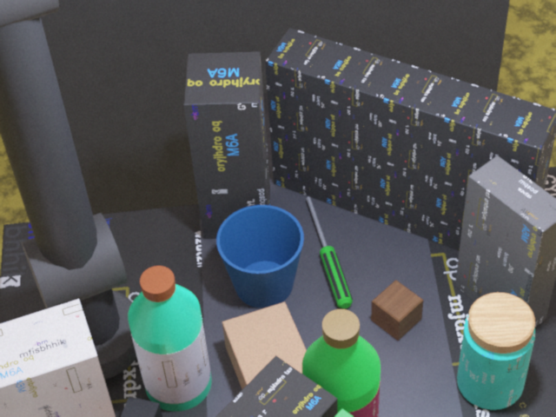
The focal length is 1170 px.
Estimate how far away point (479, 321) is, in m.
1.045
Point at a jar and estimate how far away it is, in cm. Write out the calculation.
Pixel: (496, 350)
Edge pixels: (461, 344), (529, 357)
Apparent size = sqrt((529 - 461)**2 + (357 - 344)**2) = 69 px
Physical size ~ 6.2 cm
Depth = focal length * physical size / apparent size = 1170 * 6.2 / 69 = 105.1 cm
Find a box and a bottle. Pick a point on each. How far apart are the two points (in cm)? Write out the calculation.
Box: pixel (227, 135), depth ~ 113.7 cm
Bottle: pixel (345, 365), depth ~ 95.1 cm
Offset in the image plane ~ 22.5 cm
Depth offset = 113.7 - 95.1 = 18.6 cm
Total distance = sqrt(offset in the image plane**2 + depth offset**2) = sqrt(22.5**2 + 18.6**2) = 29.2 cm
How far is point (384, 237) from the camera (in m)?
1.254
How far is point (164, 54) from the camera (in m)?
1.516
